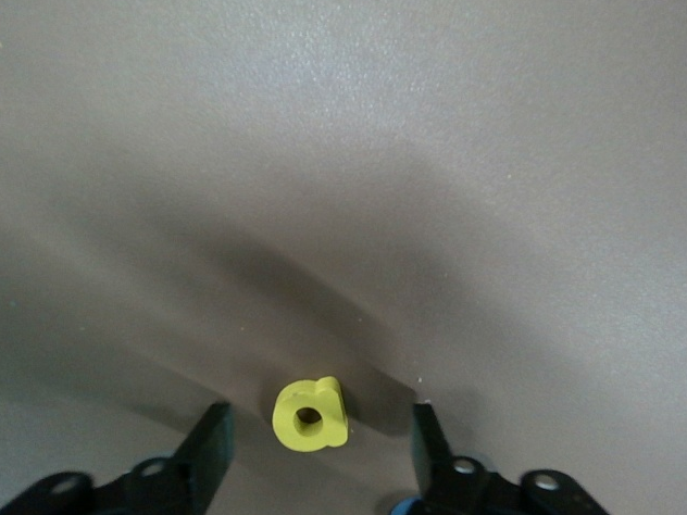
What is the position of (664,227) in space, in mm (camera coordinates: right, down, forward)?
(107, -10, 138)

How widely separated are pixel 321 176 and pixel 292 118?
0.019 metres

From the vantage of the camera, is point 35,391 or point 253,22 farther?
point 35,391

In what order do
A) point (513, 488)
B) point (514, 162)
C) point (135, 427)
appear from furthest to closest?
1. point (135, 427)
2. point (514, 162)
3. point (513, 488)

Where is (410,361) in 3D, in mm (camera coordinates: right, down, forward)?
(24, 37, 148)

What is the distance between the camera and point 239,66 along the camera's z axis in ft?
0.401

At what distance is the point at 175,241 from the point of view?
13.5 cm

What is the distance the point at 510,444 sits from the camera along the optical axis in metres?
0.158

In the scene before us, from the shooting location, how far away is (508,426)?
15.6 centimetres

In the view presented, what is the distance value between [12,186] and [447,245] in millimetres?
137

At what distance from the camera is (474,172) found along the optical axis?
0.131 metres

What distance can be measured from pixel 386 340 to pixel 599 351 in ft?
0.254

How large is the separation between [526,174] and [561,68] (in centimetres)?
3.2

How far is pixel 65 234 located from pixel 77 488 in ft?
0.246

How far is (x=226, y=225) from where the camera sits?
134 millimetres

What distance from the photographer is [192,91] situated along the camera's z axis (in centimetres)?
12.4

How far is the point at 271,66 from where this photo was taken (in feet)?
0.401

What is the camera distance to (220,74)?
0.123 meters

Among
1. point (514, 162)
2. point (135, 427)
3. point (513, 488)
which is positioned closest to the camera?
point (513, 488)

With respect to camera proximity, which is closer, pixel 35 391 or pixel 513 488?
pixel 513 488

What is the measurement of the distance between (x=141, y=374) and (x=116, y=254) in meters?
0.043

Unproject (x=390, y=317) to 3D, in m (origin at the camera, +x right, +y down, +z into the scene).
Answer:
(0.016, 0.021, 0.143)
